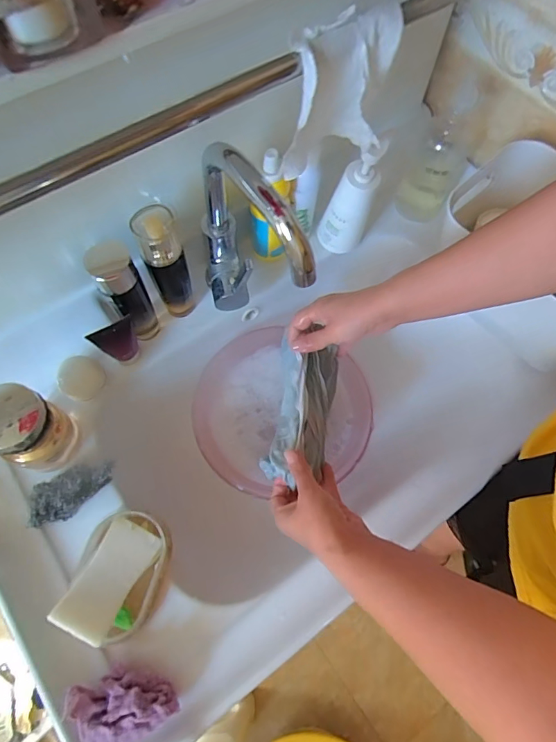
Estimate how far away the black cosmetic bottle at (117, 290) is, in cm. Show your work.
Edges: (99, 243), (145, 339)
Physical size ≈ 12.0 cm
Size in pixels = √((145 − 99)² + (339 − 243)²) = 106 px
Focal length ≈ 440 px
Depth = focal length × physical size ÷ size in pixels = 440 × 12.0 ÷ 106 = 49.8 cm
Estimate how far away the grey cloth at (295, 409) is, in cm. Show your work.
Edges: (319, 350), (291, 490)
Physical size ≈ 17.0 cm
Size in pixels = √((319 − 291)² + (490 − 350)²) = 143 px
Depth = focal length × physical size ÷ size in pixels = 440 × 17.0 ÷ 143 = 52.3 cm
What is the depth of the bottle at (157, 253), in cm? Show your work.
Edges: (145, 206), (186, 315)
Physical size ≈ 13.6 cm
Size in pixels = √((186 − 145)² + (315 − 206)²) = 116 px
Depth = focal length × physical size ÷ size in pixels = 440 × 13.6 ÷ 116 = 51.6 cm
